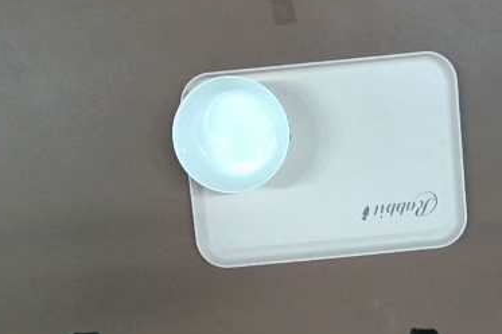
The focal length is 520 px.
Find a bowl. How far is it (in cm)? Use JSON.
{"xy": [230, 127], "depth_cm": 56.9}
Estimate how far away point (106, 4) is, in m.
0.58
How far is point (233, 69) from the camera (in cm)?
58.1
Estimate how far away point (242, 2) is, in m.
0.57
